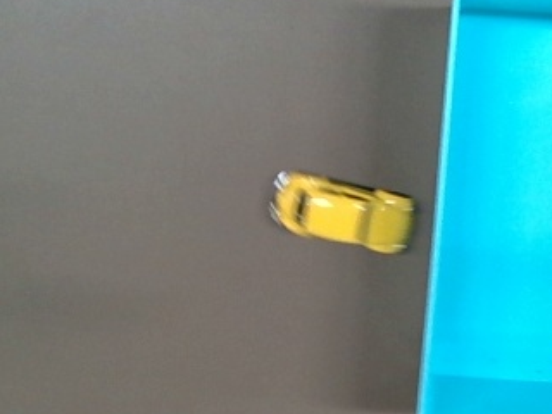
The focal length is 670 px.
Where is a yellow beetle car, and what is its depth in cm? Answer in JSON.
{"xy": [311, 206], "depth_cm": 51.1}
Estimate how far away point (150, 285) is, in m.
0.562
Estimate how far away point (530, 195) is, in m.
0.530
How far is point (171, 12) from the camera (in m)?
0.506
